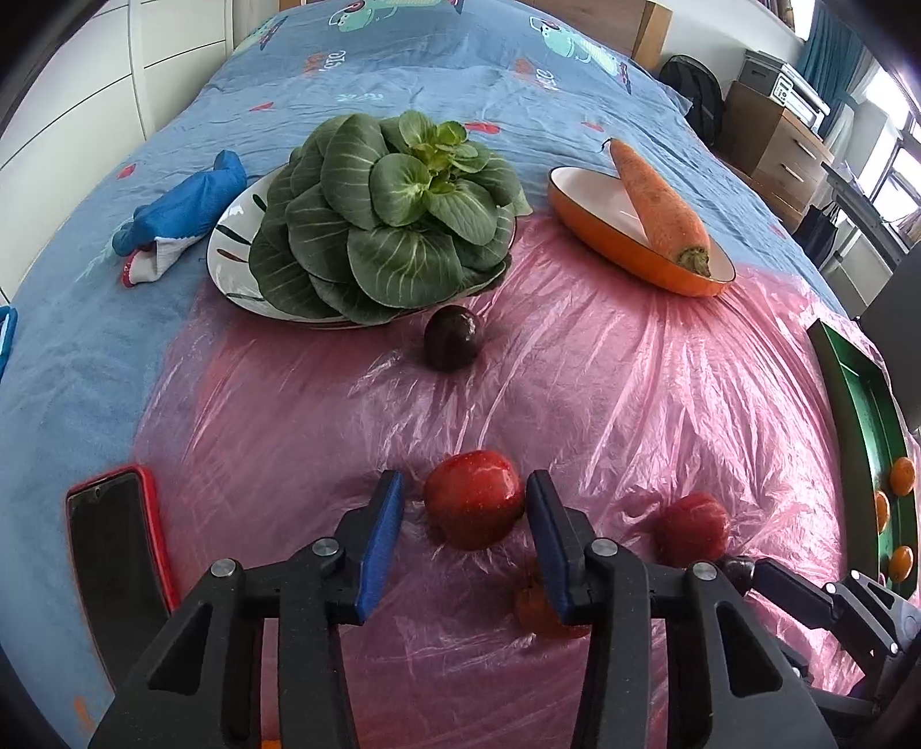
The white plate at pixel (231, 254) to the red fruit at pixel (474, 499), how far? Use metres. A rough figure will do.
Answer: 0.19 m.
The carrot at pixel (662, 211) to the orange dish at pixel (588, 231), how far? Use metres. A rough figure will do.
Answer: 0.08 m.
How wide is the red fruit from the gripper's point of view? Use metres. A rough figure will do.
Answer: 0.03 m.
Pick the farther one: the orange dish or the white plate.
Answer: The orange dish.
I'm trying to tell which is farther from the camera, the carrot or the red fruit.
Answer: The carrot.
